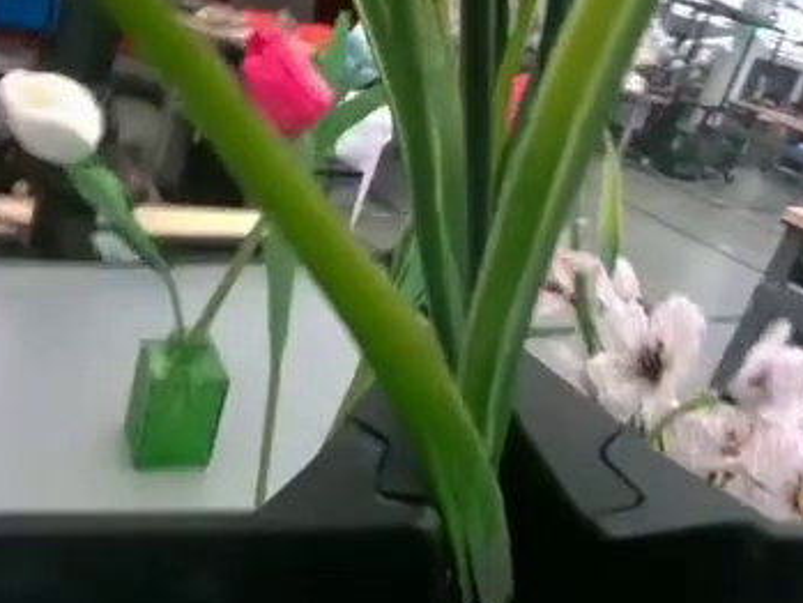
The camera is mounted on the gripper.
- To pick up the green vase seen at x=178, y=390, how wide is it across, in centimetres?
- Best guess: 6.4 cm.
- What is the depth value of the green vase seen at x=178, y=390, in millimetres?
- Roughly 480 mm from the viewpoint.
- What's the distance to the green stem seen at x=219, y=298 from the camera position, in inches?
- 20.0 in.
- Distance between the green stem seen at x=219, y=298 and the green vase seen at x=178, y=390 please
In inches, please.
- It's about 2.6 in.
